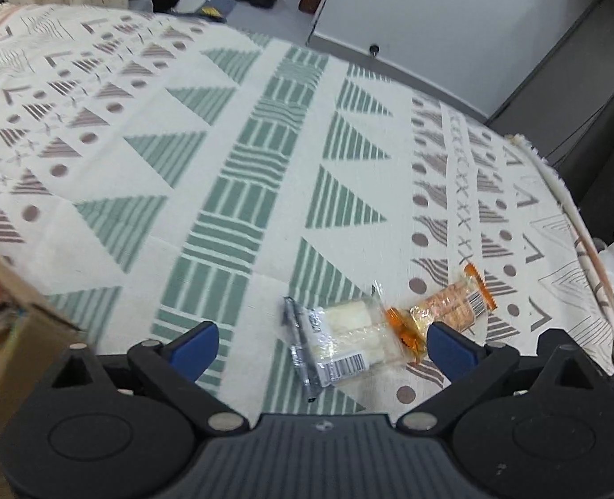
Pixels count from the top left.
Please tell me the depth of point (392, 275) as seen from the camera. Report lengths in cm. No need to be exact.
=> 26cm
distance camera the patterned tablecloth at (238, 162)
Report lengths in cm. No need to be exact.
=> 28cm
